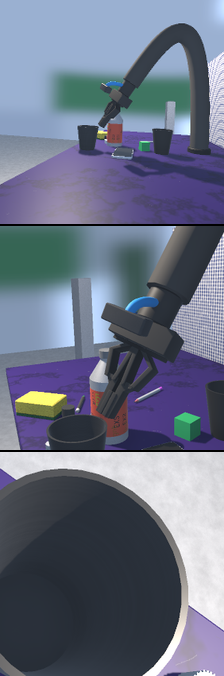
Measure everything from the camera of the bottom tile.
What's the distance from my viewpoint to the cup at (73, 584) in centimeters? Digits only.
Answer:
23.0
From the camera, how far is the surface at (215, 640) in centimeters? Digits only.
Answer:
27.9
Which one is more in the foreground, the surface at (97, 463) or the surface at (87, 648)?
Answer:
surface at (87, 648)
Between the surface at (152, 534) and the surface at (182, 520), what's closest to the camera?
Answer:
surface at (152, 534)
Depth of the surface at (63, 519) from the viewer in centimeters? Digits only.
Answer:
18.9
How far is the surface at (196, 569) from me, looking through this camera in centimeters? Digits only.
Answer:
131.7
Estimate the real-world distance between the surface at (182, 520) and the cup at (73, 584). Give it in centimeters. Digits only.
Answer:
115.1
